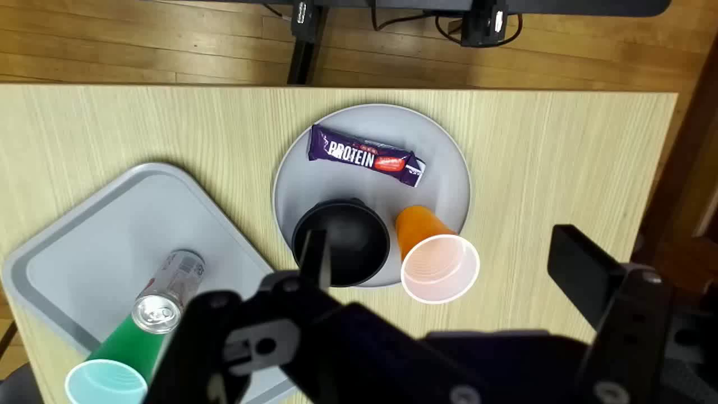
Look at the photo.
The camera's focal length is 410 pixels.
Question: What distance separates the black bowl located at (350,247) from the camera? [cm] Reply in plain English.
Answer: Around 56.9 cm.

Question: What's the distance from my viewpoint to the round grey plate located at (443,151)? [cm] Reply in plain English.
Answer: The camera is 53.7 cm from the round grey plate located at (443,151).

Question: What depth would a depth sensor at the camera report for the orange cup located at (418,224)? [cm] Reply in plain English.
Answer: Around 51.6 cm.

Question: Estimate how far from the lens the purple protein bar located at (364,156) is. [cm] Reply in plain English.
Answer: Roughly 51.6 cm from the viewpoint.

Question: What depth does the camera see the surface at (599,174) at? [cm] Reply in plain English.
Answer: I'd estimate 56.4 cm.

